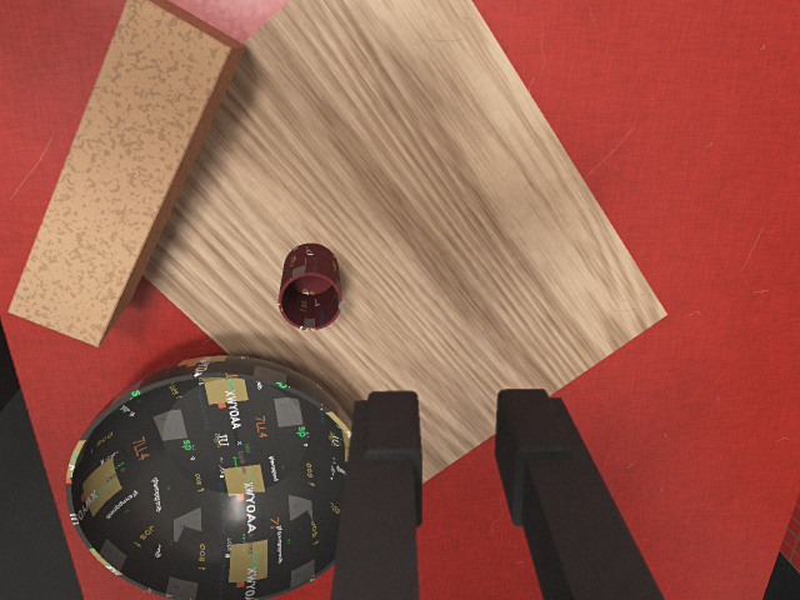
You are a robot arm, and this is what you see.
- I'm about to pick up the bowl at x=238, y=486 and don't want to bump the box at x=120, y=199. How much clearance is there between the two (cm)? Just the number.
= 3.1
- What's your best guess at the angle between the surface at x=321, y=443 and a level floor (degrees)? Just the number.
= 37
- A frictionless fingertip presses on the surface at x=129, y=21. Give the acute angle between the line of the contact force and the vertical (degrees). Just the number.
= 0
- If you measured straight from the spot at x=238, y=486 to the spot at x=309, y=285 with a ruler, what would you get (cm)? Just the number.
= 17.0
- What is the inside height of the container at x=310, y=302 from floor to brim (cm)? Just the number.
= 4.7
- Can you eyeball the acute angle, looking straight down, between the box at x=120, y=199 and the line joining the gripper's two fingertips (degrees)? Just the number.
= 59
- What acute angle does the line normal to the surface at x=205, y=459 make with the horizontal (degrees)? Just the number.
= 90
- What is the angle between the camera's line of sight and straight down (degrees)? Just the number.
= 25
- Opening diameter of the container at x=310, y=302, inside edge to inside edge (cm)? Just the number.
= 3.2
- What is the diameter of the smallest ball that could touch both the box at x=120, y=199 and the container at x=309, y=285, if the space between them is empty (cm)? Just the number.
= 7.2
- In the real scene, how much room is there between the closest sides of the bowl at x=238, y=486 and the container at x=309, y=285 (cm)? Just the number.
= 3.1
